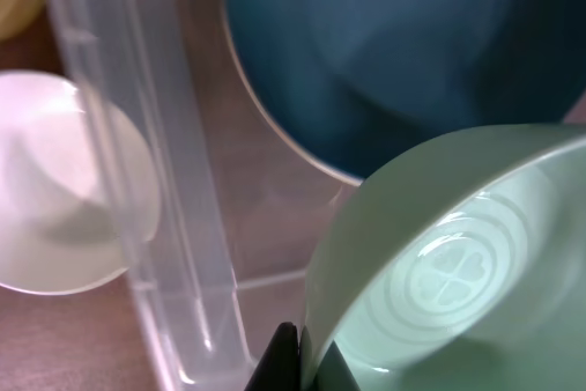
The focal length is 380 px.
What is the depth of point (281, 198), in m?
0.266
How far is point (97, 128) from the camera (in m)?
0.238
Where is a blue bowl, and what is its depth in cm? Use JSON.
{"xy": [376, 74], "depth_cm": 23.5}
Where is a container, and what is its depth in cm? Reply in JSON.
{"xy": [250, 201], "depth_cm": 26.3}
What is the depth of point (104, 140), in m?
0.240
